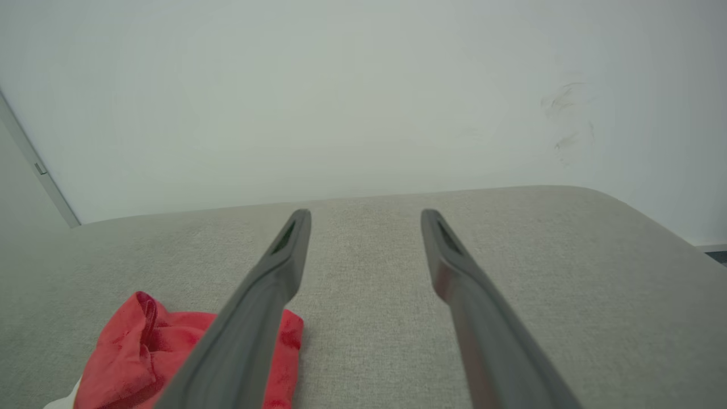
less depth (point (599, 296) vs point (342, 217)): Point (599, 296).
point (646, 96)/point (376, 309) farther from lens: Point (646, 96).
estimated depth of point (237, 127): 682 mm.
